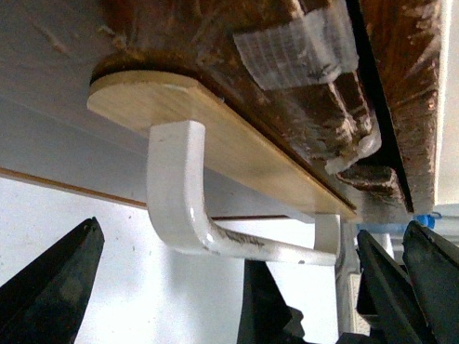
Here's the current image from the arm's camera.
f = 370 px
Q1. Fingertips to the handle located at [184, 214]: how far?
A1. About 2.7 centimetres from the handle located at [184, 214].

